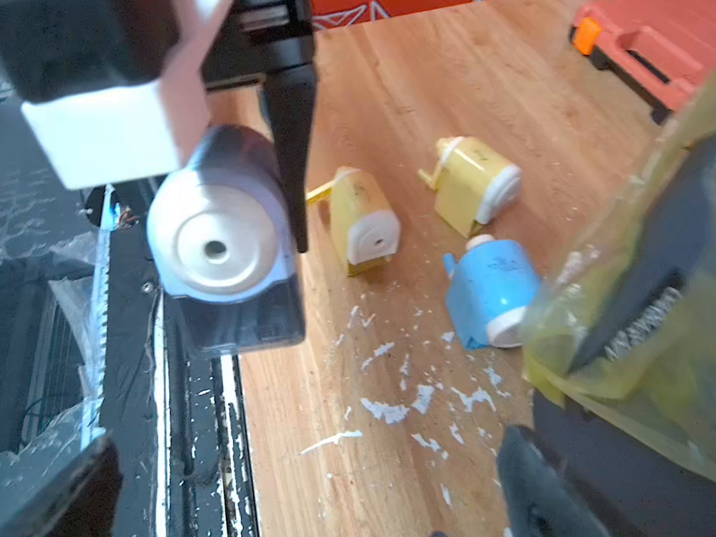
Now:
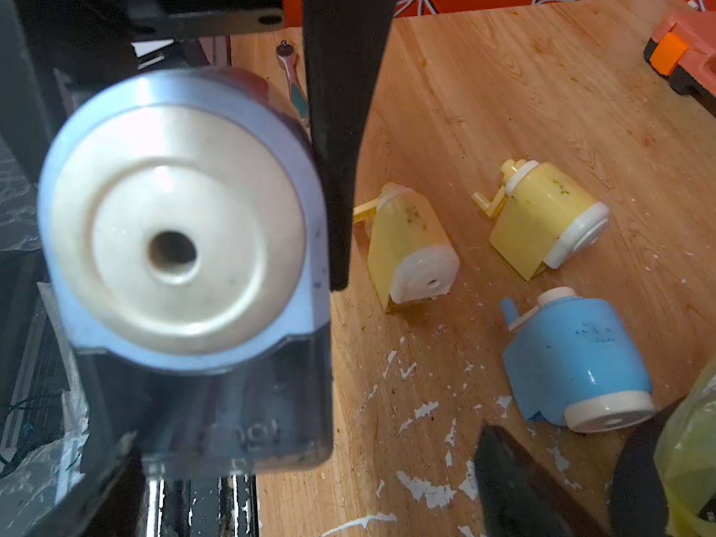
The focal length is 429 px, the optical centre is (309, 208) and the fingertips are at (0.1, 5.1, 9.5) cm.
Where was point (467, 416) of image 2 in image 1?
[417, 350]
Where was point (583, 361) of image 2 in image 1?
[495, 287]
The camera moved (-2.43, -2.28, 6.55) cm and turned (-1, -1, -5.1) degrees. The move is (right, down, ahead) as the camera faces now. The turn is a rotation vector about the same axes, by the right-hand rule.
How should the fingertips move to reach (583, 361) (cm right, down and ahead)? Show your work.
Same point in image 1: (495, 287)
Lens distortion: small
Corrected for the turn = (495, 287) rotated by (1, 1, 5.1) degrees = (496, 296)
Parallax in x = 496 − 583 = -87 px
Pixels from centre = 496 − 309 = 187 px
Depth = (focal length × move right − pixels from centre × move ahead) / parallax = (429 × (-2.43) − 187 × 6.55) / (-87) = (-1042.47 − 1224.85) / (-87) = -2267.32 / (-87) = 26.1 cm
Right of the camera ≈ 16.8 cm
Down from the camera ≈ 8.6 cm
From the fingertips = (right, down, depth) − fingertips = (16.8, 8.6, 26.1) − (0.1, 5.1, 9.5) = (16.7, 3.5, 16.6) cm
If I closed now, would that point be between the fingertips? no
